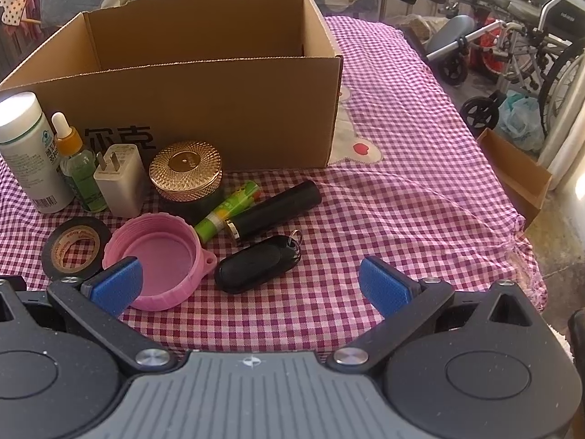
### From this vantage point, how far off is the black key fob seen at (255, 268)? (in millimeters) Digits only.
217

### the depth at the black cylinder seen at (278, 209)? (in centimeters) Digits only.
24.7

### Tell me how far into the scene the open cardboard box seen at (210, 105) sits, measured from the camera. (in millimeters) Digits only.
250

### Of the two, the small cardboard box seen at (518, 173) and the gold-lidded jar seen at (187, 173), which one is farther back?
small cardboard box

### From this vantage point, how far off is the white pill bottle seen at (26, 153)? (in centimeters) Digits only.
22.5

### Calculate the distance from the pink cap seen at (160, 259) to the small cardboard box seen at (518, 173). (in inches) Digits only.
43.2

